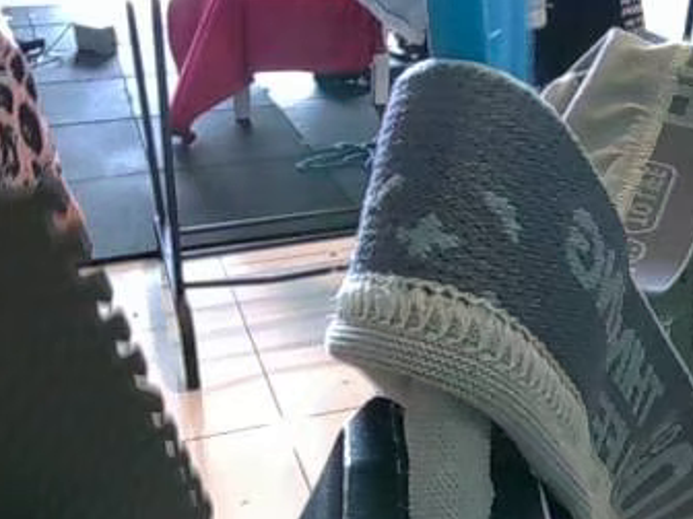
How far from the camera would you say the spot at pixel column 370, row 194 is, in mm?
93 mm
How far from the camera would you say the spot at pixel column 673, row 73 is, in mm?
254 mm
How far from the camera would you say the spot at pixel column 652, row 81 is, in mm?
251 mm
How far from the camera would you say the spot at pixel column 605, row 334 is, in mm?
92 mm
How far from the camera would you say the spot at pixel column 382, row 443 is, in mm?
85 mm
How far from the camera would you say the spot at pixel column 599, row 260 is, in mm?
92 mm
